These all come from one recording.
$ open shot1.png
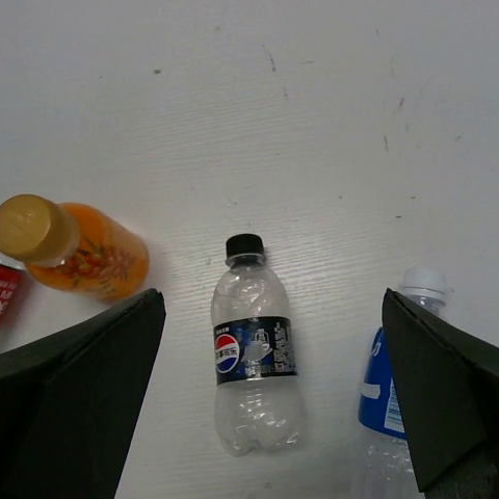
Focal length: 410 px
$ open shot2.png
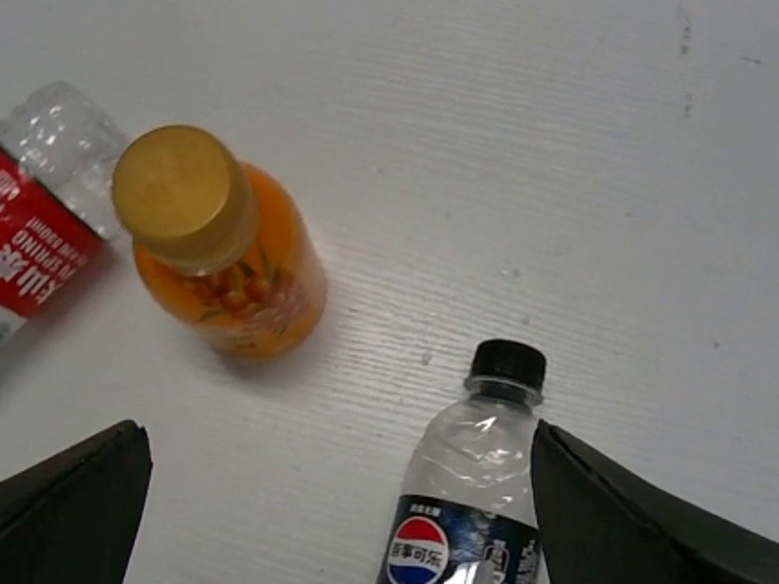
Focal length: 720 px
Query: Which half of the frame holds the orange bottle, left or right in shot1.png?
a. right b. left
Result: b
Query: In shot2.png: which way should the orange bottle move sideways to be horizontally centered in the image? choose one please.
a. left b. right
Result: b
